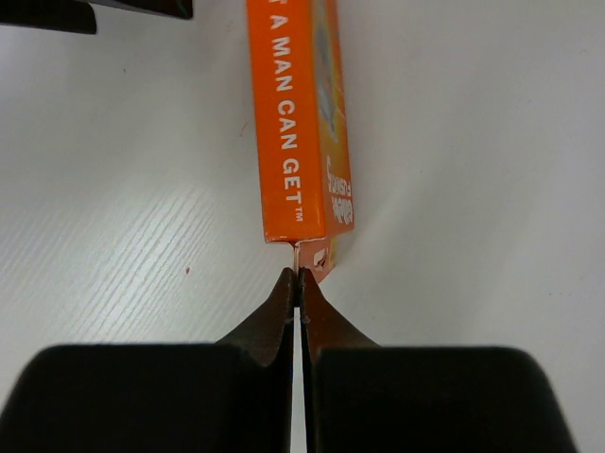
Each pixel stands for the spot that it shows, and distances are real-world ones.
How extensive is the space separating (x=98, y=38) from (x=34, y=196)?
109 millimetres

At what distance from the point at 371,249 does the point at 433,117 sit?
9.9 centimetres

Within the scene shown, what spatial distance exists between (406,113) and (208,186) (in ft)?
0.45

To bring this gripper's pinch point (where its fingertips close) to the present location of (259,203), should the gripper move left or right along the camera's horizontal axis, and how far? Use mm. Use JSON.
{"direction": "left", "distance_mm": 24}

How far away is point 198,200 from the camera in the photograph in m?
0.23

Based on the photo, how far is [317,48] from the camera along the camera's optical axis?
144mm

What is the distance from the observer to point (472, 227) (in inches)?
9.53

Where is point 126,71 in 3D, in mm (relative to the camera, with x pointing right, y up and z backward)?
(-112, 100, -235)

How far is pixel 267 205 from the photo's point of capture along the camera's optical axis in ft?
0.43

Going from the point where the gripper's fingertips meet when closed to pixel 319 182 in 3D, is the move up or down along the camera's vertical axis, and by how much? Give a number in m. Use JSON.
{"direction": "up", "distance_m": 0.036}

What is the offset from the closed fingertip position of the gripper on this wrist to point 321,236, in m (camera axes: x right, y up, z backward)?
(0.009, 0.018, 0.018)

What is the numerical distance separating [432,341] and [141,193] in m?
0.21

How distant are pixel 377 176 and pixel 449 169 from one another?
0.05 m

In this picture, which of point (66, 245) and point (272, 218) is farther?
point (66, 245)

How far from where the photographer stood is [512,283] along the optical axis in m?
0.24

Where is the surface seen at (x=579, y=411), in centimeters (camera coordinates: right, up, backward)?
(18.1, -12.0, -23.7)

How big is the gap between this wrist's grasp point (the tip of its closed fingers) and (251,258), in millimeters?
87

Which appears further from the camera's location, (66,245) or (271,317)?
(66,245)

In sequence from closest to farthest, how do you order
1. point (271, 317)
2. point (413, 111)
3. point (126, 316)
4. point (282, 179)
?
point (271, 317)
point (282, 179)
point (126, 316)
point (413, 111)

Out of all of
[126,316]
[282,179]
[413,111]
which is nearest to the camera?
[282,179]

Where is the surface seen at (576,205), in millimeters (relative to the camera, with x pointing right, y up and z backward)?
(187, 15, -249)

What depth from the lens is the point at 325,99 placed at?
0.15 m

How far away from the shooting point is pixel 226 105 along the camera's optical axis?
237 millimetres

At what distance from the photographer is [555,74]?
0.26 metres

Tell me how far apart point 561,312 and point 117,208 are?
0.965 feet

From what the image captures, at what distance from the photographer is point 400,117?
0.803 ft
